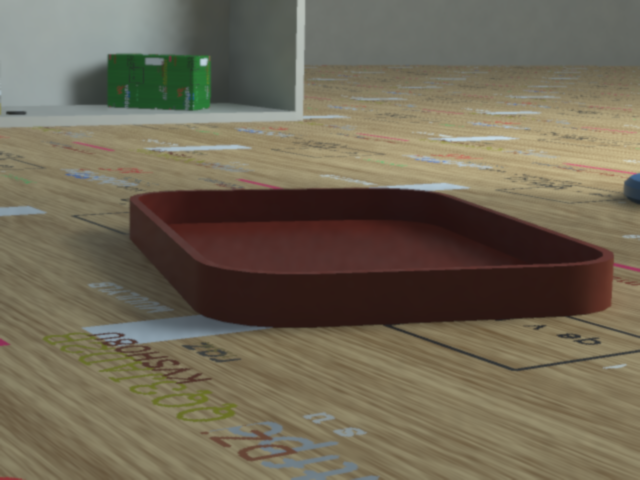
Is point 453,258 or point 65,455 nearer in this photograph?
point 65,455

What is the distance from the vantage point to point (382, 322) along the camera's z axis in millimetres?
602

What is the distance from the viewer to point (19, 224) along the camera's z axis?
87.1 centimetres

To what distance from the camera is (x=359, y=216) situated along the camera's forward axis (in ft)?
2.97

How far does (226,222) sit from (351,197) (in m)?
0.09

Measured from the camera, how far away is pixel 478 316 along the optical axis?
0.61 metres

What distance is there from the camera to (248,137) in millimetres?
1568

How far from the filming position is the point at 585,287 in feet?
2.07

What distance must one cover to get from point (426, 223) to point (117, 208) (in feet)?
0.74

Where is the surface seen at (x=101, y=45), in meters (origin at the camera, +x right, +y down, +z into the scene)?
(-0.311, -0.277, 1.891)

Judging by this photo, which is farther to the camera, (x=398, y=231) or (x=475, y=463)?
(x=398, y=231)

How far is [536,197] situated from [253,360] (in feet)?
1.90

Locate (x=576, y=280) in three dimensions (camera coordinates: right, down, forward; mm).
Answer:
(121, 19, 628)

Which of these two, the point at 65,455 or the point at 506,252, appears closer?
the point at 65,455

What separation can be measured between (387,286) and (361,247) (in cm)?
19.3

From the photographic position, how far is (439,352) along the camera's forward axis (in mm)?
554

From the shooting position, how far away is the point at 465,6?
15.424ft
